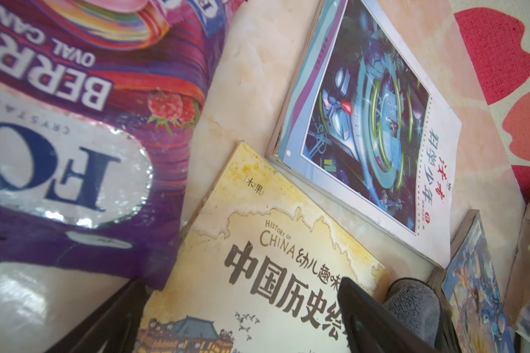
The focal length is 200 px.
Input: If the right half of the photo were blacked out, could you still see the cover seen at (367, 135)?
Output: no
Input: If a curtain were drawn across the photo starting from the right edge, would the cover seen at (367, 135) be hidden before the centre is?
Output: yes
